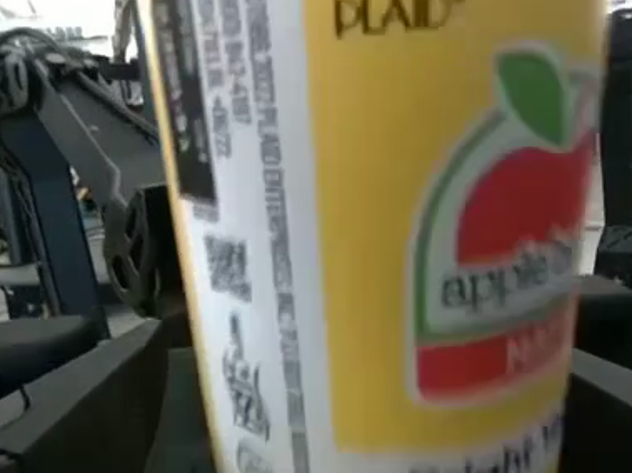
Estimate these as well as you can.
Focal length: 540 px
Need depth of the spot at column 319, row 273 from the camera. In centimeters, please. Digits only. 5.1
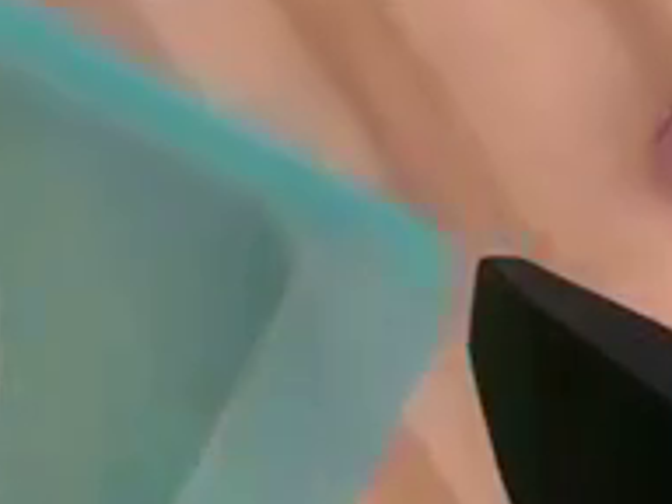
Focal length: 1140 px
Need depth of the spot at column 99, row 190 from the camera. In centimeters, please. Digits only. 28.7
